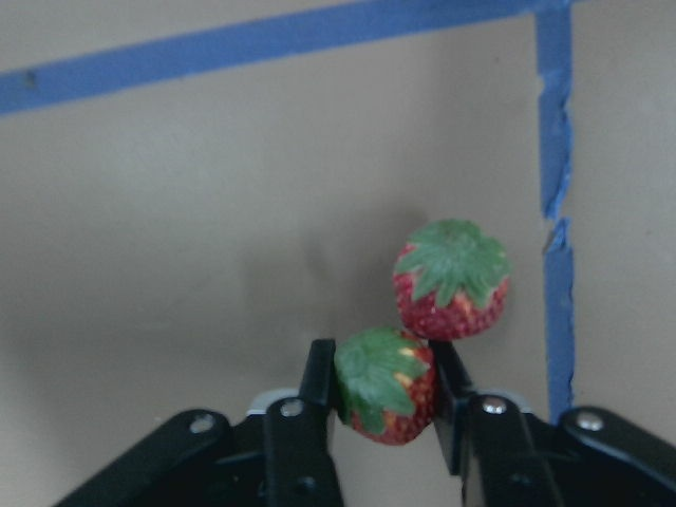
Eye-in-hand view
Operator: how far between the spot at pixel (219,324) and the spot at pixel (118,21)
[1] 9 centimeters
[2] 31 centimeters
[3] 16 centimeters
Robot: [1] 9 centimeters
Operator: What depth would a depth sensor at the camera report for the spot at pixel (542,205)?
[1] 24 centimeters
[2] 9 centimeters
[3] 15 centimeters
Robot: [3] 15 centimeters
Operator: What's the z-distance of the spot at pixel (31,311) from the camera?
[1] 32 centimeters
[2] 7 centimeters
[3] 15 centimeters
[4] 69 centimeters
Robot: [3] 15 centimeters
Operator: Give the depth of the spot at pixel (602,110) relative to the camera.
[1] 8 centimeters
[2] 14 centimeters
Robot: [2] 14 centimeters
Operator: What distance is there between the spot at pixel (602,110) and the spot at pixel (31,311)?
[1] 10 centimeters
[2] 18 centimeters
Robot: [2] 18 centimeters
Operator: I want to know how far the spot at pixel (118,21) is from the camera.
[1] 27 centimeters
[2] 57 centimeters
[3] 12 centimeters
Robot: [3] 12 centimeters
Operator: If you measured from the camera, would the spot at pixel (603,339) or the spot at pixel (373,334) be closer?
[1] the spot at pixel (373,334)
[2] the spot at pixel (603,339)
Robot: [1] the spot at pixel (373,334)
